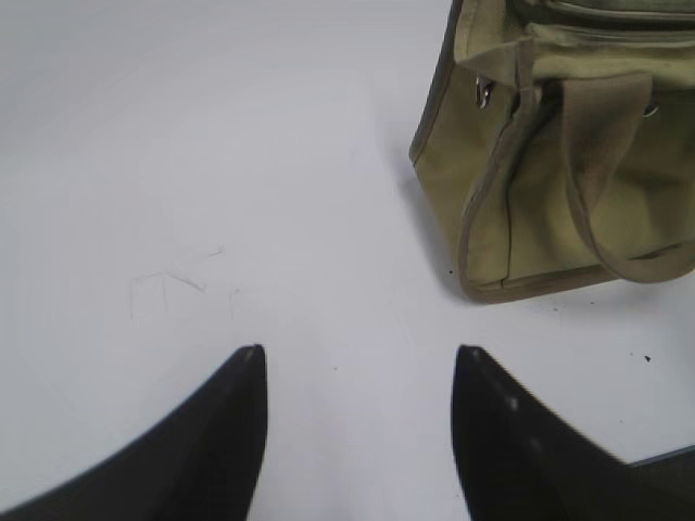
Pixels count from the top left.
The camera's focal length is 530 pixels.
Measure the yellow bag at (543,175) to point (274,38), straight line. About 15.7 inches
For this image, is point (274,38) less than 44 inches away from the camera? Yes
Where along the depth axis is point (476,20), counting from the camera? About 12.7 inches
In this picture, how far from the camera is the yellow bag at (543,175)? About 12.9 inches
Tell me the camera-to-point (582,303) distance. About 15.0 inches
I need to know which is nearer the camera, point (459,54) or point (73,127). Point (459,54)
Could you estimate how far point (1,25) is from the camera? About 25.8 inches
